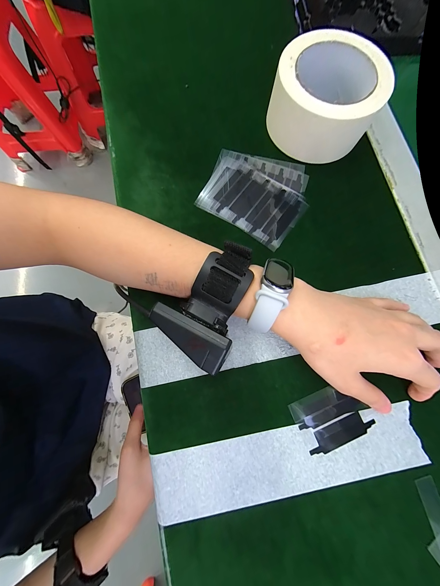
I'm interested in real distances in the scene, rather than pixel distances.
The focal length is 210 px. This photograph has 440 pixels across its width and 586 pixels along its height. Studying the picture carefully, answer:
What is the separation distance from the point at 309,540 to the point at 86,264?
289 mm

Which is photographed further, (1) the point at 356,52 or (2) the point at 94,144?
(2) the point at 94,144

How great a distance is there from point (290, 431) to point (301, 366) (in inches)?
2.22

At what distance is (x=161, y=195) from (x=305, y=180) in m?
0.167

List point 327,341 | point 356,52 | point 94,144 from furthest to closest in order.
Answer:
point 94,144 → point 356,52 → point 327,341

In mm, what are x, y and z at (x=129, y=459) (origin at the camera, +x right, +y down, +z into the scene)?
(-111, 203, 256)

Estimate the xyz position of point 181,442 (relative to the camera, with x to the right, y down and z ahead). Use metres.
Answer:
(-0.033, 0.129, 0.181)

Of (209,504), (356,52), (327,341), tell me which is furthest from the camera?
(356,52)

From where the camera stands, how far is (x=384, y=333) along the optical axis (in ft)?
0.494

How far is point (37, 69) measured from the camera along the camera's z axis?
35.32 inches

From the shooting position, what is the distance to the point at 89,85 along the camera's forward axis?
1.053 m

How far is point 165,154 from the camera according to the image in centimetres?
24.8

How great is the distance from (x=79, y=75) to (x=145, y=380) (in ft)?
4.841

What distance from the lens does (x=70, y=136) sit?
976 millimetres

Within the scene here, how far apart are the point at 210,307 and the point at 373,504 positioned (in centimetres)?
21.2

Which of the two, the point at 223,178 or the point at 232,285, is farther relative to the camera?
the point at 223,178

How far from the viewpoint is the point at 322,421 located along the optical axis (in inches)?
7.33

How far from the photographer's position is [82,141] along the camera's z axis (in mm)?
1016

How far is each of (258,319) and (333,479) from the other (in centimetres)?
15.8

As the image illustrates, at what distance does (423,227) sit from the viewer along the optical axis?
230 millimetres

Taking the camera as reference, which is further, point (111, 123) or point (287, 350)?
point (111, 123)

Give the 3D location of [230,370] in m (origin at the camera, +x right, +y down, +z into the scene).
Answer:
(0.010, 0.072, 0.194)

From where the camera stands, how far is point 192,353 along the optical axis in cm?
16.1
